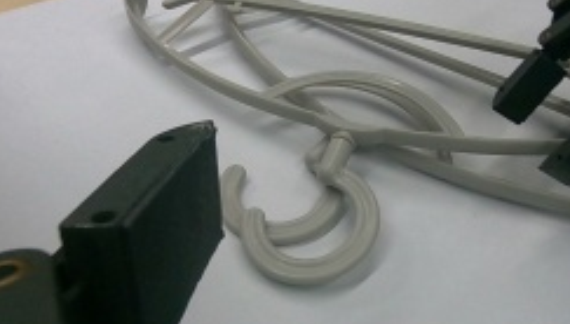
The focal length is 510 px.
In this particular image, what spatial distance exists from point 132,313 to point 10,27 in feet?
1.32

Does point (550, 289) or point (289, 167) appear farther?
point (289, 167)

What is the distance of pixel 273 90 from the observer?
0.33 meters

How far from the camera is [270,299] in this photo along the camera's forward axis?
0.23 meters

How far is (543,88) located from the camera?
0.843 feet

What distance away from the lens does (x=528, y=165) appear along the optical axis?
28.2 centimetres

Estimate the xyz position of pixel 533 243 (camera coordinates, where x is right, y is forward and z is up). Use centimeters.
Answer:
(12.4, 24.2, -4.1)

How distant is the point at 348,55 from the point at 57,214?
0.700ft

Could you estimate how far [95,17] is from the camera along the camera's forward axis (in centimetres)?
41.8

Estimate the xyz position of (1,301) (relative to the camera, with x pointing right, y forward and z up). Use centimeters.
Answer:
(-3.2, 6.5, -1.6)

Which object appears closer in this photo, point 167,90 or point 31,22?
point 167,90

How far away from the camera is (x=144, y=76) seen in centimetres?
35.6

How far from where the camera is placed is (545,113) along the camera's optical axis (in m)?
0.31

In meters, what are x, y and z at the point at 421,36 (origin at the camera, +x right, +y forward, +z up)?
(0.098, 0.352, 0.090)

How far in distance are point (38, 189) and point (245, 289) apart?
12.5cm

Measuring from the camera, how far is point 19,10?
0.43m

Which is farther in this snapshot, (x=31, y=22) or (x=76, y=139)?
(x=31, y=22)

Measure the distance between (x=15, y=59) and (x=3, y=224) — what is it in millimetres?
157

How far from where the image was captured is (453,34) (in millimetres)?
345

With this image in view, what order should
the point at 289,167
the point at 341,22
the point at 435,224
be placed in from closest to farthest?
the point at 435,224, the point at 289,167, the point at 341,22

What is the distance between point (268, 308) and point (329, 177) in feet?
0.25

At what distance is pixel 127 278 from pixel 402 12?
1.284ft

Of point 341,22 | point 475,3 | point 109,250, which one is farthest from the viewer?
point 475,3
